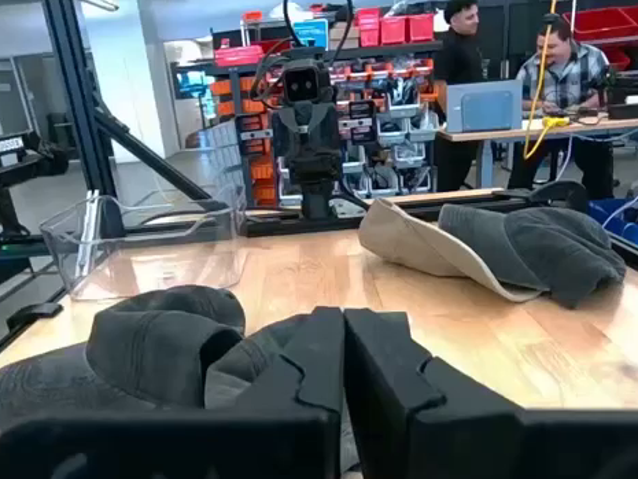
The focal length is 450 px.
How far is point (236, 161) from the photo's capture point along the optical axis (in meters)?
3.100

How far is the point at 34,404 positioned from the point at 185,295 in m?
0.148

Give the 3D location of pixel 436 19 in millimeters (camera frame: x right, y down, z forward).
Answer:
(636, -1188, 2432)

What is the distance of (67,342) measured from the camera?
18.56 inches

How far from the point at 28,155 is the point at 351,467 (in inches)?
33.74

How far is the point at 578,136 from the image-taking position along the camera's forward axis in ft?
8.181

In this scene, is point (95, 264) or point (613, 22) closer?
point (95, 264)

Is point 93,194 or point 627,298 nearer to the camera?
point 627,298

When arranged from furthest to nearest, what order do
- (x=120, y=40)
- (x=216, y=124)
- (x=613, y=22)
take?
(x=120, y=40) → (x=613, y=22) → (x=216, y=124)

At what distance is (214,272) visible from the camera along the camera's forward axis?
618mm

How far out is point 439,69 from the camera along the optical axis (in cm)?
247.7

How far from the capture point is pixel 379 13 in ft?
7.607

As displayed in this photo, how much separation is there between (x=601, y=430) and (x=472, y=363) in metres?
0.387

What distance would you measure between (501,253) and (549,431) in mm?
509

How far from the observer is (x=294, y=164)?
706 millimetres

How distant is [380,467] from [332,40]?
2502mm

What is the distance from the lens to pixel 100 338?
1.038 feet

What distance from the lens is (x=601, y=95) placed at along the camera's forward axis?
2775mm

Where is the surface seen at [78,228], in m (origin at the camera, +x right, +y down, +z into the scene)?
(-0.372, -0.017, 0.665)

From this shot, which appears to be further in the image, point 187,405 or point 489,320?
point 489,320

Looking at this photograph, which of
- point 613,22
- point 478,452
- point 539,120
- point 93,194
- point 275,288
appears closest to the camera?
point 478,452

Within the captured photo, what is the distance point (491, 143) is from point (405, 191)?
2.092 feet

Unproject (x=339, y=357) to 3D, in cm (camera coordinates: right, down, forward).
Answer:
(0.3, 2.0, 7.4)
